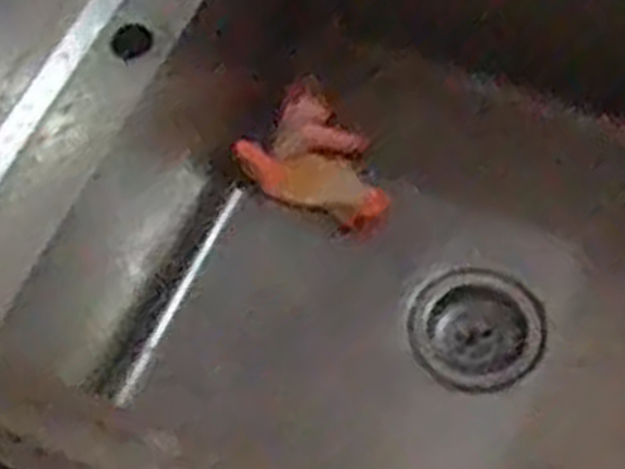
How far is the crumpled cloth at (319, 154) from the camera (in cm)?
96.7
